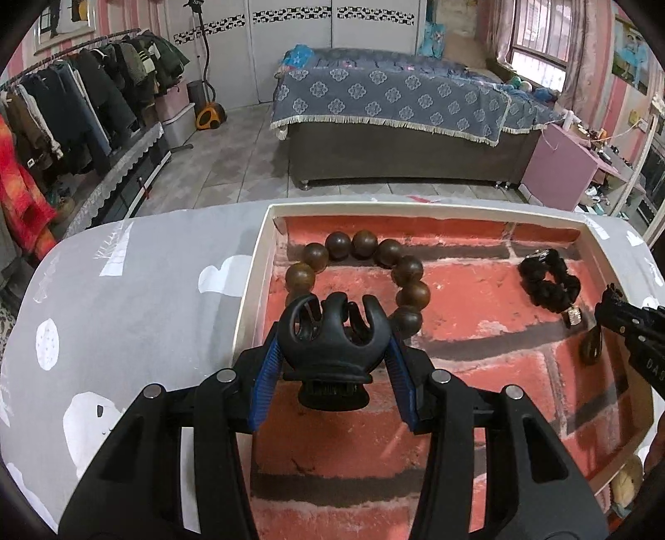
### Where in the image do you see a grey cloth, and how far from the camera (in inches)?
x=124, y=311, 6 inches

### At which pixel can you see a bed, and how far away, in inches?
x=394, y=108, 43 inches

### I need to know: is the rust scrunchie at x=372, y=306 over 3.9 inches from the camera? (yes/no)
no rust scrunchie in view

